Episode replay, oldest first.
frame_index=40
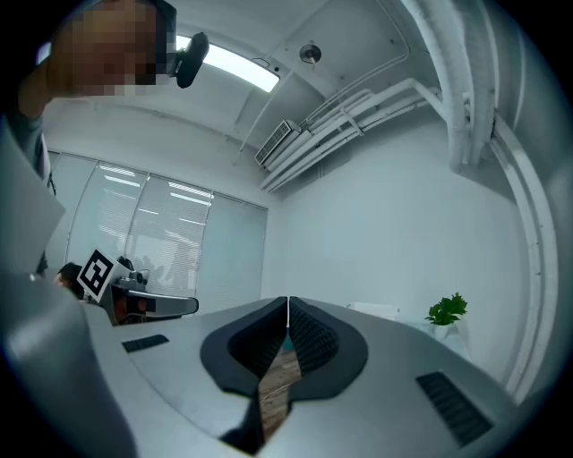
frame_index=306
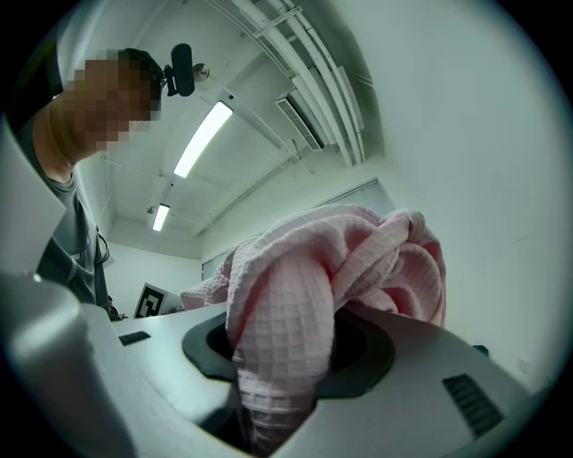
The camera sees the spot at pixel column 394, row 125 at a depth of 92 centimetres.
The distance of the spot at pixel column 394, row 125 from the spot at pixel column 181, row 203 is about 412 centimetres.
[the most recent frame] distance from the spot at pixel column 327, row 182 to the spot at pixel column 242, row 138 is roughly 158 centimetres
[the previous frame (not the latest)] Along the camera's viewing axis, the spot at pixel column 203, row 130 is 204 centimetres out.
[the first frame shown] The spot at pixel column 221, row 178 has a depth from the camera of 219 centimetres.
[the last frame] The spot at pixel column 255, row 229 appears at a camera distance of 285 centimetres.
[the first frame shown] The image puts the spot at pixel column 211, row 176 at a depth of 209 centimetres.
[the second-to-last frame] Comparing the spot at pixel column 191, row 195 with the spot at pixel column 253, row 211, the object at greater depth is the spot at pixel column 253, row 211.
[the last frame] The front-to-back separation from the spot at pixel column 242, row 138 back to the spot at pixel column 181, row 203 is 87 centimetres.
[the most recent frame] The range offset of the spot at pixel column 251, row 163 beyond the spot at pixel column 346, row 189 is 55 centimetres.
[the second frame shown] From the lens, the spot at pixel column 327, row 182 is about 209 centimetres away.
